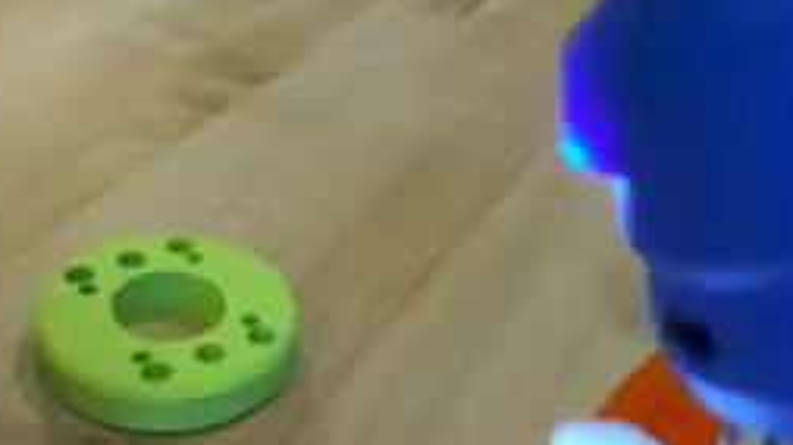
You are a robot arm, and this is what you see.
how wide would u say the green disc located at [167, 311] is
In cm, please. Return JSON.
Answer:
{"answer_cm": 8.4}
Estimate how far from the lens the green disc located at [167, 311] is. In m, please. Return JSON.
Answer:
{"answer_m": 0.411}
